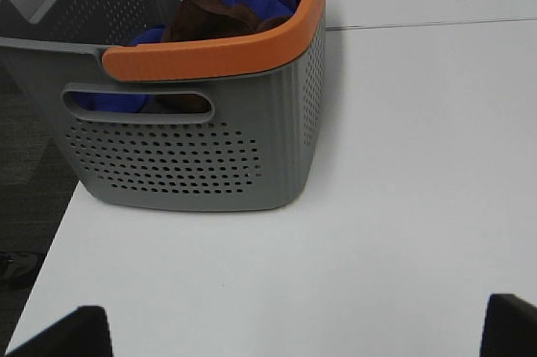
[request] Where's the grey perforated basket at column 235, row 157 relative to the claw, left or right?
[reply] left
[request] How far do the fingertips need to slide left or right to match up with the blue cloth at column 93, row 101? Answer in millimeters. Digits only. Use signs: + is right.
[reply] -194
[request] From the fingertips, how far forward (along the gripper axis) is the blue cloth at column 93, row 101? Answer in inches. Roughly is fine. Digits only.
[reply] 15
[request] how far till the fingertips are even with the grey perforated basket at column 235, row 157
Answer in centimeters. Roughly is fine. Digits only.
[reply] 30
